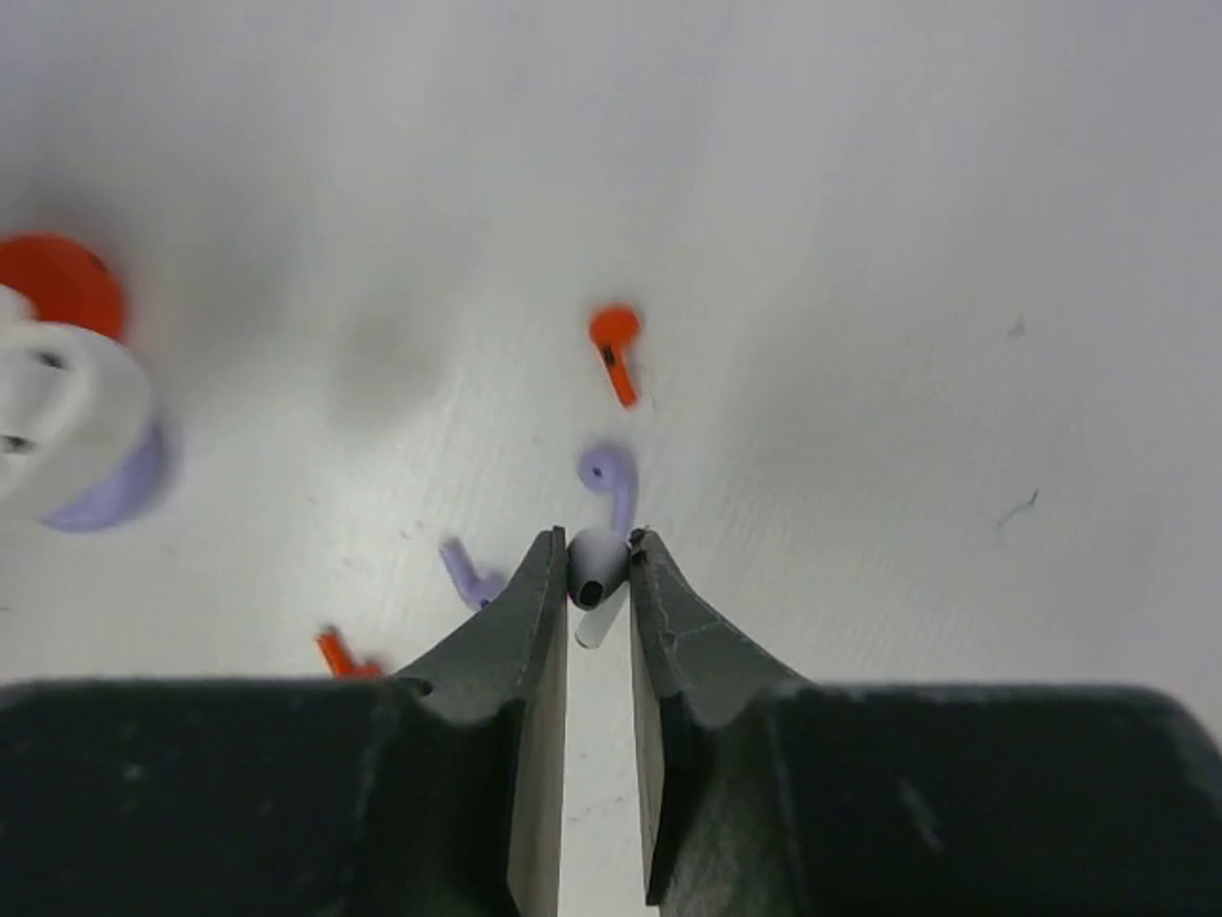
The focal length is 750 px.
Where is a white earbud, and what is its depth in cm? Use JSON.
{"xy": [596, 549], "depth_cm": 13.7}
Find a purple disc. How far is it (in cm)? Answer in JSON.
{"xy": [111, 501], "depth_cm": 24.4}
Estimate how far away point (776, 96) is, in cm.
23.6
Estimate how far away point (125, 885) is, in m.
0.03
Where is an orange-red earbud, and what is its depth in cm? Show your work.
Pixel: (617, 323)
Edge pixels: (615, 304), (615, 392)
Span in pixels = 392 − 304 = 88 px
Actual span ≈ 2.8 cm
Distance = focal length × actual span ÷ span in pixels = 750 × 2.8 ÷ 88 = 23.9 cm
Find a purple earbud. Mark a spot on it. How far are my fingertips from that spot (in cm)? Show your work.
Where the fingertips would meet: pixel (601, 545), depth ≈ 14.9 cm
Purple earbud: pixel (608, 467), depth ≈ 24.0 cm
Forward = object depth − fingertip depth = 24.0 − 14.9 = 9.1 cm
Right of the fingertips ≈ 0.1 cm
Down from the fingertips ≈ -1.5 cm
Straight-line distance = √(forward² + right² + down²) = √(9.1² + 0.1² + (-1.5)²) = 9.2 cm
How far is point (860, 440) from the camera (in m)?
0.25
